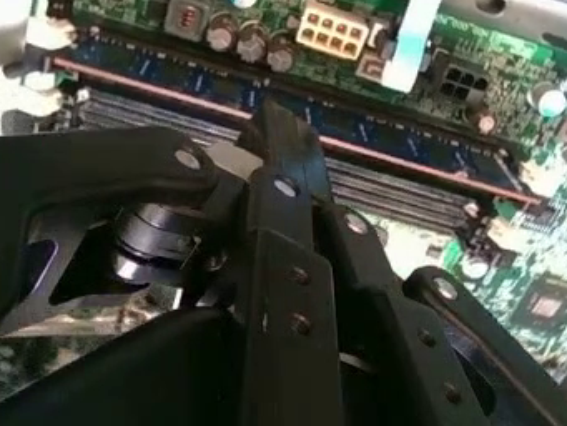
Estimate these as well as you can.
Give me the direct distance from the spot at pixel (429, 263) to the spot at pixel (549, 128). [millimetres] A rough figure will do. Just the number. 61
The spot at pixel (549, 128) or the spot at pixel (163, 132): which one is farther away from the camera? spot at pixel (549, 128)
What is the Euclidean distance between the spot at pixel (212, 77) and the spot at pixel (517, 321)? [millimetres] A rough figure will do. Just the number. 148
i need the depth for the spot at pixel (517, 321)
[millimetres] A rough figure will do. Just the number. 247
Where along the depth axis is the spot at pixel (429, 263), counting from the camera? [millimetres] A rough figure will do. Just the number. 234
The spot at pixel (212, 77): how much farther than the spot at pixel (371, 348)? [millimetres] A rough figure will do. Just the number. 84
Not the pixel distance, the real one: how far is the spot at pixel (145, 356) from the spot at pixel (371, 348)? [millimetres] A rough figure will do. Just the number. 33
